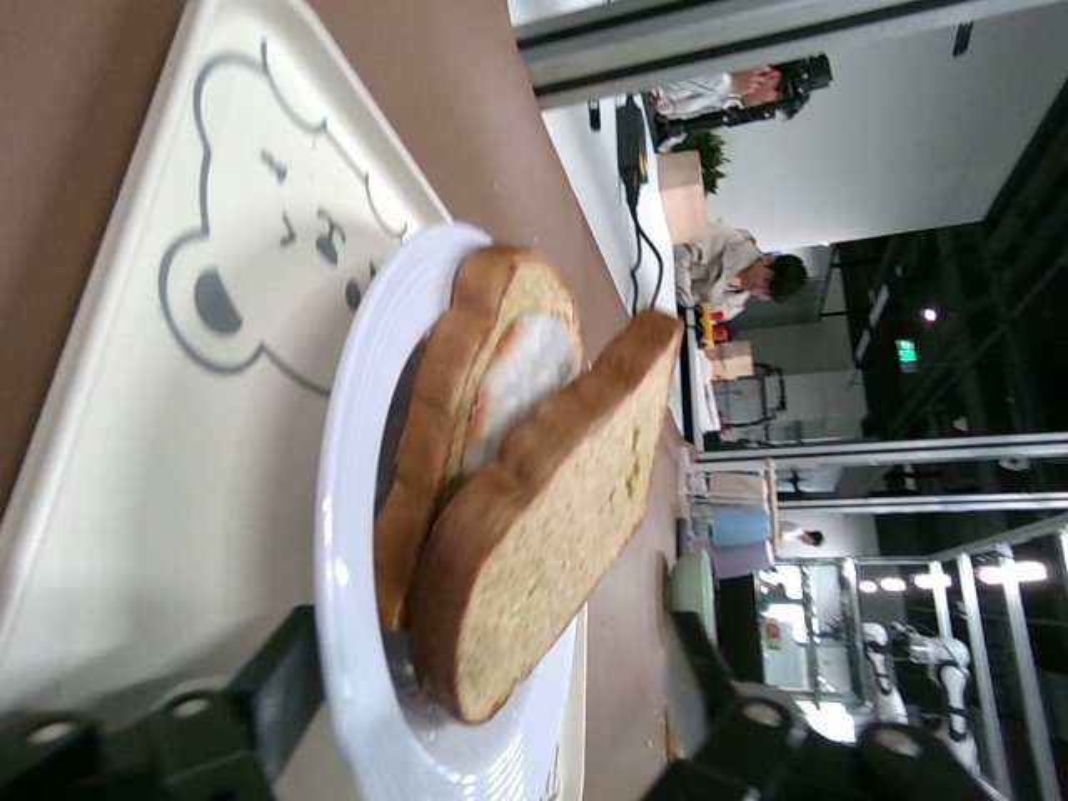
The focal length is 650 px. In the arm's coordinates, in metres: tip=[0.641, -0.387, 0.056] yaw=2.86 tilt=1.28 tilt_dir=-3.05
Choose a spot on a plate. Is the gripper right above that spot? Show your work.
Plate: at (406, 750)
Where the gripper would land: (378, 650)
Offset right in the image: about -0.001 m
Offset up in the image: about -0.023 m
Image right, in the arm's axes = (cos(yaw), sin(yaw)) = (cos(2.86), sin(2.86)) = (-0.961, 0.278)
Image up, in the arm's axes = (-sin(yaw), cos(yaw)) = (-0.278, -0.961)
Move = offset right * image right + offset up * image up = -0.001 * (-0.961, 0.278) + (-0.023) * (-0.278, -0.961) = (0.007, 0.022) m
Target = tip + move = (0.641, -0.387) + (0.007, 0.022) = (0.648, -0.365) m
Length of the move = sqrt(0.007^2 + 0.022^2) = 0.023 m
Lined up (within 0.02 m)? 0.023 >= 0.02, so no
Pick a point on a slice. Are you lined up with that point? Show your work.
Slice: at (539, 524)
Where the gripper would land: (378, 650)
Offset right in the image: about 0.030 m
Offset up in the image: about 0.035 m
Image right, in the arm's axes = (cos(yaw), sin(yaw)) = (cos(2.86), sin(2.86)) = (-0.961, 0.278)
Image up, in the arm's axes = (-sin(yaw), cos(yaw)) = (-0.278, -0.961)
Move = offset right * image right + offset up * image up = 0.030 * (-0.961, 0.278) + 0.035 * (-0.278, -0.961) = (-0.039, -0.025) m
Target = tip + move = (0.641, -0.387) + (-0.039, -0.025) = (0.602, -0.412) m
Length of the move = sqrt((-0.039)^2 + (-0.025)^2) = 0.046 m
Lined up (within 0.02 m)? 0.046 >= 0.02, so no
